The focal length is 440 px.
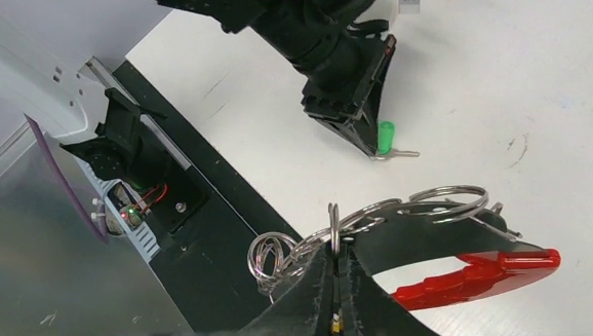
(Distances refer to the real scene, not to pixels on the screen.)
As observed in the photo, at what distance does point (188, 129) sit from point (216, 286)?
0.245 meters

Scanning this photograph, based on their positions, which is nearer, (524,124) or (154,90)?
(524,124)

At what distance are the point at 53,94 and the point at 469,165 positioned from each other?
0.433 metres

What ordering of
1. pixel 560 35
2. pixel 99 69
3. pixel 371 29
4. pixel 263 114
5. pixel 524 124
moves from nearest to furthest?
1. pixel 371 29
2. pixel 524 124
3. pixel 560 35
4. pixel 263 114
5. pixel 99 69

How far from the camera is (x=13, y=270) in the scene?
670mm

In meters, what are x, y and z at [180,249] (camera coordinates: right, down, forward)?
(-0.145, 0.103, 0.569)

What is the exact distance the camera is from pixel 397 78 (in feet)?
1.824

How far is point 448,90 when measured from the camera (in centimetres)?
51.8

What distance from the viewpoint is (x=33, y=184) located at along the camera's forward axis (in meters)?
0.739

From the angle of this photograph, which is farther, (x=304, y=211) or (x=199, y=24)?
(x=199, y=24)

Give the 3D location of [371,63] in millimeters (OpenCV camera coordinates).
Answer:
(72, -99, 422)

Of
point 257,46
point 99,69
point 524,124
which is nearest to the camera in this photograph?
point 524,124

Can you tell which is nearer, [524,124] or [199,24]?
[524,124]

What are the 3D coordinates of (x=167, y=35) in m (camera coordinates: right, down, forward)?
(-0.210, -0.218, 0.774)

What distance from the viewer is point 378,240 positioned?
14.8 cm

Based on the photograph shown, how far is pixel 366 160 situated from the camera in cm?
52.2

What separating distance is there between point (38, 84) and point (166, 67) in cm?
30.0

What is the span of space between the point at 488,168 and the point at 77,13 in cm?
69.6

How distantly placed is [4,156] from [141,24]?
0.322 m

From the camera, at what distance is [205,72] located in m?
0.698

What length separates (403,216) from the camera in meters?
0.148

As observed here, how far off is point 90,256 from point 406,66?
49.3 cm

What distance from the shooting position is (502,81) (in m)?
0.497
